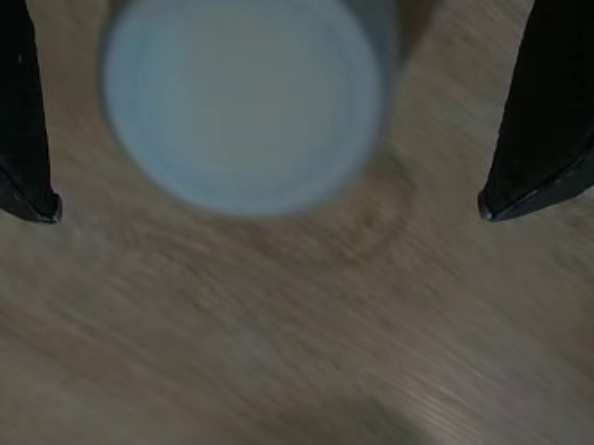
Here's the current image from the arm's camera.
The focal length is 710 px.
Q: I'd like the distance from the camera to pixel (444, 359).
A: 28 centimeters
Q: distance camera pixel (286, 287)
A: 27 centimeters
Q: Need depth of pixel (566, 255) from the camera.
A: 25 centimeters
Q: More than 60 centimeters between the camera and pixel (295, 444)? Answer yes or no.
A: no
